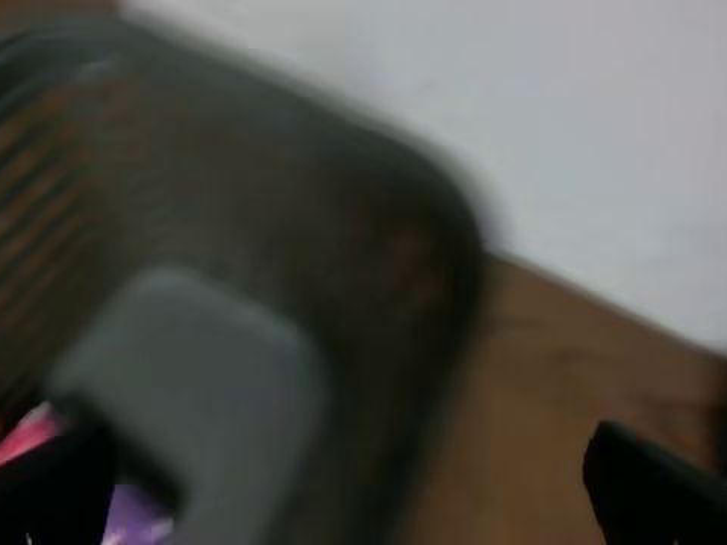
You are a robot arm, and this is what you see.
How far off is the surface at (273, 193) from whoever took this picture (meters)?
Approximately 0.335 m.

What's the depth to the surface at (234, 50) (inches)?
About 19.5 in from the camera.

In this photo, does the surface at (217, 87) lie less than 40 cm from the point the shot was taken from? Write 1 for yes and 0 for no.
1

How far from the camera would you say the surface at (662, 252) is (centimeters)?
48.8 cm from the camera.

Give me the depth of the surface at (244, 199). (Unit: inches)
Approximately 13.8 in.

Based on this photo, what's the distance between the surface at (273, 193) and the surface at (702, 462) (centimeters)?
53.0 cm

